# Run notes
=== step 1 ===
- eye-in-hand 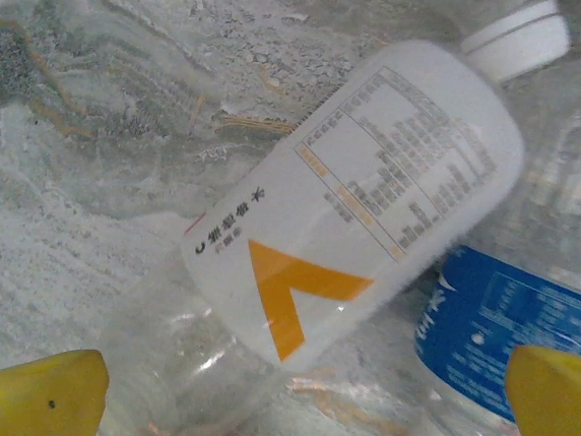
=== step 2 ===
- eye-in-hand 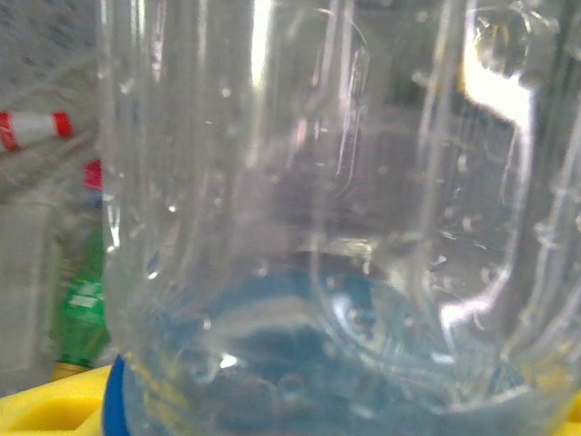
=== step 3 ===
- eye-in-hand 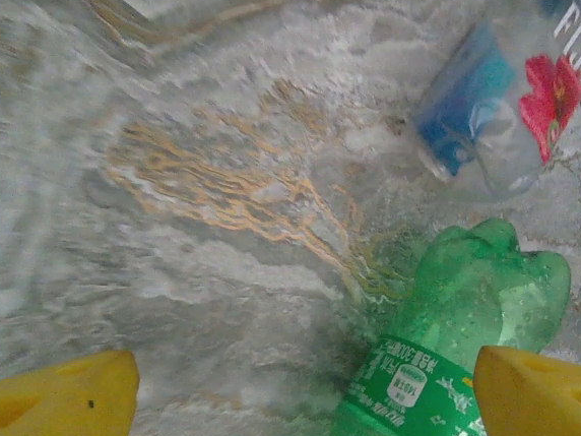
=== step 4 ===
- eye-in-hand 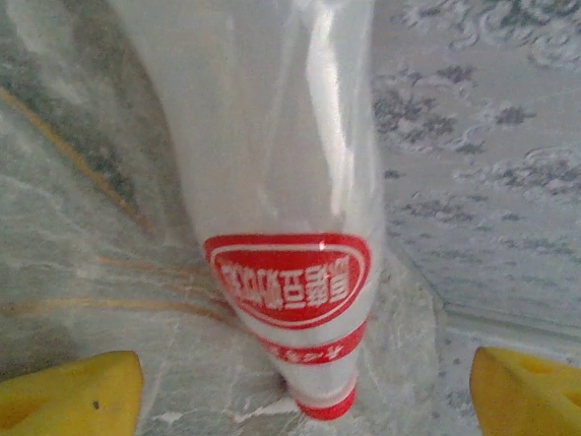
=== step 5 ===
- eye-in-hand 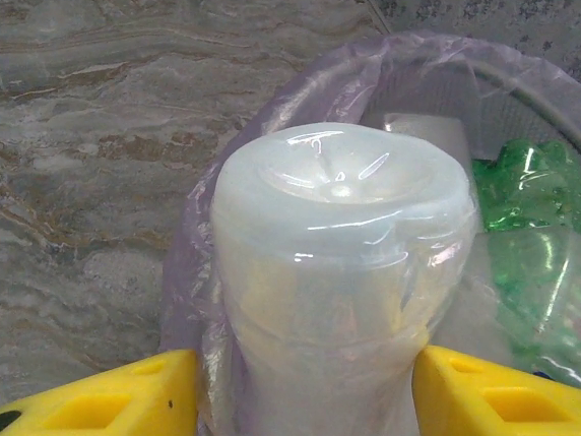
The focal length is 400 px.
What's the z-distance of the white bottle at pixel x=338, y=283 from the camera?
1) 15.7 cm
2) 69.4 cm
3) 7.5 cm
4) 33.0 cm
3) 7.5 cm
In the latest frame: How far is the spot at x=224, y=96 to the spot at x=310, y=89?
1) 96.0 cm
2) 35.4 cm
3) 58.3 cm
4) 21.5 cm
2) 35.4 cm
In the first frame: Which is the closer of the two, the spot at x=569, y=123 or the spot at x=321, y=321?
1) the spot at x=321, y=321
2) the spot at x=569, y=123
1) the spot at x=321, y=321
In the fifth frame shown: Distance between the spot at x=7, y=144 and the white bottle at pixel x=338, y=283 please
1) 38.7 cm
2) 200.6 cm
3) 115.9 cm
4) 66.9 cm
1) 38.7 cm
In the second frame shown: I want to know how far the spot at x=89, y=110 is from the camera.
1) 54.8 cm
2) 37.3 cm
1) 54.8 cm
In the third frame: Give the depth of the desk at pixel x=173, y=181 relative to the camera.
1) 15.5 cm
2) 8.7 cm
1) 15.5 cm
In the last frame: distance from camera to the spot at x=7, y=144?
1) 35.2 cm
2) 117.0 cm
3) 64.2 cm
1) 35.2 cm
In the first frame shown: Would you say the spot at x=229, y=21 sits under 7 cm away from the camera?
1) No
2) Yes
1) No
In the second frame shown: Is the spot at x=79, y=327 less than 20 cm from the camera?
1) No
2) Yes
1) No
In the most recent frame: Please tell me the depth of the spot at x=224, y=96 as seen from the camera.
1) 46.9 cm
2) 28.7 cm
1) 46.9 cm
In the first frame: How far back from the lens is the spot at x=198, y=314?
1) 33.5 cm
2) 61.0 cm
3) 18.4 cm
3) 18.4 cm
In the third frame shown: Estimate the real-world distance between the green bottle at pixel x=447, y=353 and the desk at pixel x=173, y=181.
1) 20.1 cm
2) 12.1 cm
2) 12.1 cm
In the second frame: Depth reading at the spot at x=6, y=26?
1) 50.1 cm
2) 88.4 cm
1) 50.1 cm
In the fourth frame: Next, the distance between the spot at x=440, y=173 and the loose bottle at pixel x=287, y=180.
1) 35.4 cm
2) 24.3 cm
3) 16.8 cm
3) 16.8 cm
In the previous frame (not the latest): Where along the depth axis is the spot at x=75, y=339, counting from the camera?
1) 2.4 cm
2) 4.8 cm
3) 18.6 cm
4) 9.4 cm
4) 9.4 cm
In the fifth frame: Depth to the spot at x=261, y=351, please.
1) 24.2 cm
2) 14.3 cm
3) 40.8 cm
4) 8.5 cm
4) 8.5 cm
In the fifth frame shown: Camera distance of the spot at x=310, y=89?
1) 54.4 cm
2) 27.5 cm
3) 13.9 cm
3) 13.9 cm
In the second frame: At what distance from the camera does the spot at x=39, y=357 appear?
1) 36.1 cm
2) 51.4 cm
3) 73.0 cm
1) 36.1 cm
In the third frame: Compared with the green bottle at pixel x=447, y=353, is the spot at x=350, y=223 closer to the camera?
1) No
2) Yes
1) No
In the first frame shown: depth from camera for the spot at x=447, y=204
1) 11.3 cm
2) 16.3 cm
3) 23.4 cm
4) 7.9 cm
1) 11.3 cm
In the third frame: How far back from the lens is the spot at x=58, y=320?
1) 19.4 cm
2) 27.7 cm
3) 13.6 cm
3) 13.6 cm
